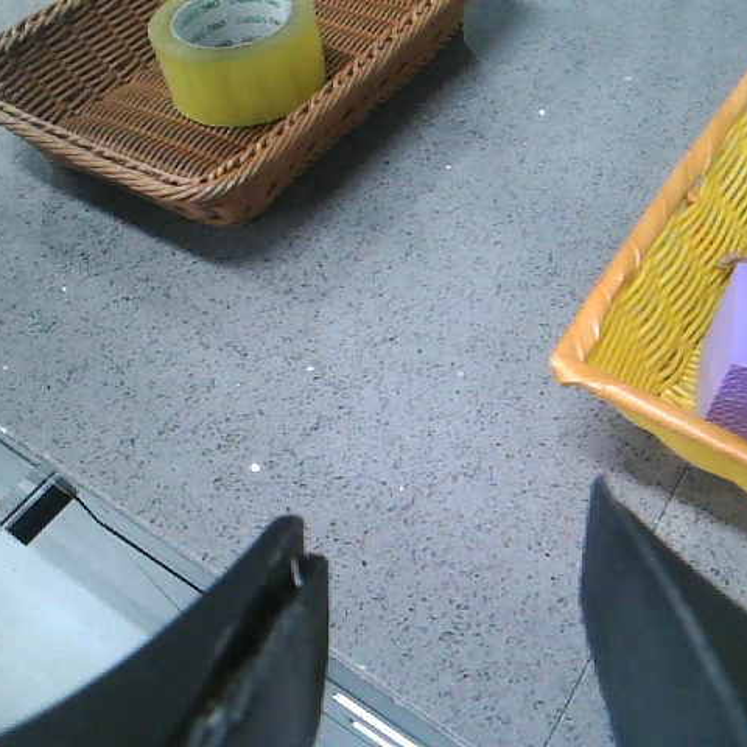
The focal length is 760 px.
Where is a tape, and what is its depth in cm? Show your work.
Pixel: (240, 61)
Edges: (159, 63), (324, 63)
Size in pixels = 324 - 159 = 165 px
Actual size ≈ 10.7 cm
Depth = focal length × actual size / size in pixels = 760 × 10.7 / 165 = 49.3 cm
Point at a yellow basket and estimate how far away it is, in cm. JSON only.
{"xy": [631, 346], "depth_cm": 34.2}
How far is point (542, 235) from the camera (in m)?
0.46
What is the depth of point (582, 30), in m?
0.59
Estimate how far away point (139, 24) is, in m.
0.58
